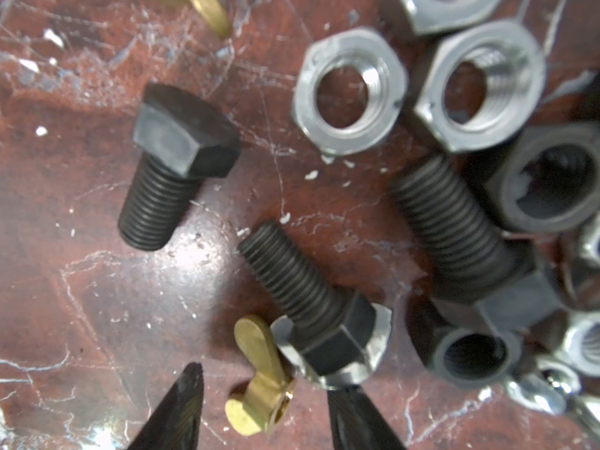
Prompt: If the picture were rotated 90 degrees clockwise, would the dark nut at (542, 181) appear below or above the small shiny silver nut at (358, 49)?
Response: below

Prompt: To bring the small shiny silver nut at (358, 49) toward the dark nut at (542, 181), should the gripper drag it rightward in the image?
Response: yes

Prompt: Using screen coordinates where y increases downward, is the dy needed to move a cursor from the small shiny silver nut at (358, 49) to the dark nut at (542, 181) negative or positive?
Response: positive

